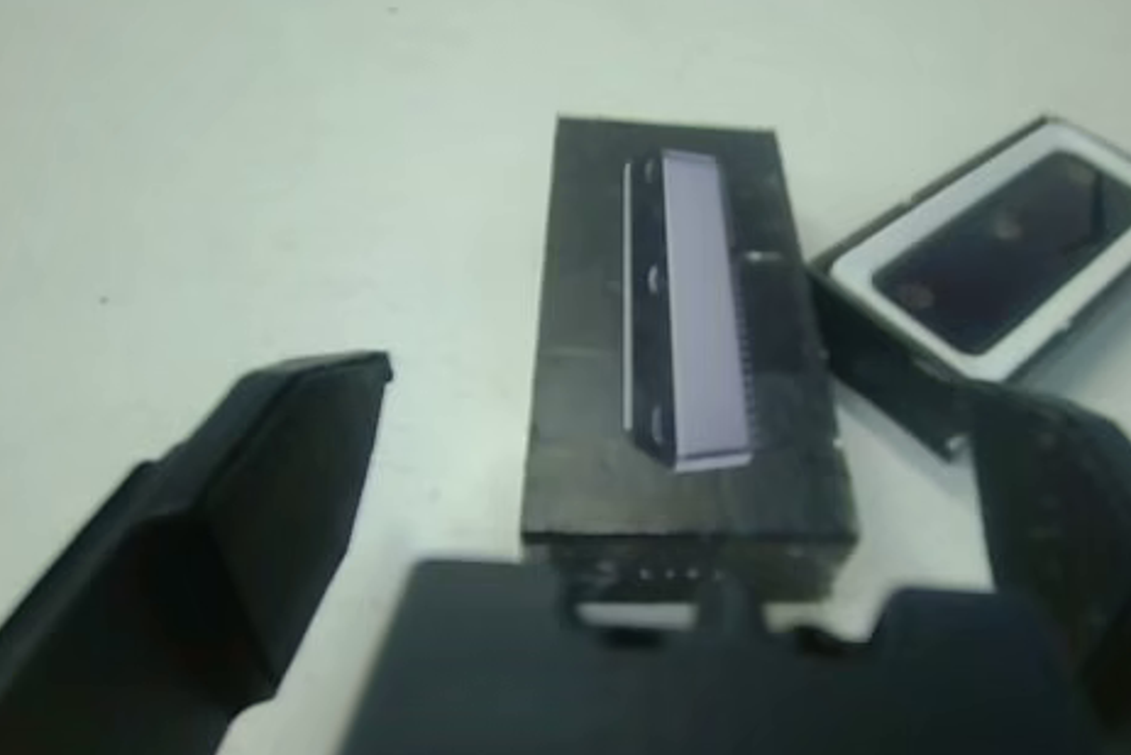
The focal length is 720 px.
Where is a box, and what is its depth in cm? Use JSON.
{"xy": [685, 463], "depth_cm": 11.8}
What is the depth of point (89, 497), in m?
0.13
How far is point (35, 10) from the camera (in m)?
0.22
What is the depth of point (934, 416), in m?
0.15
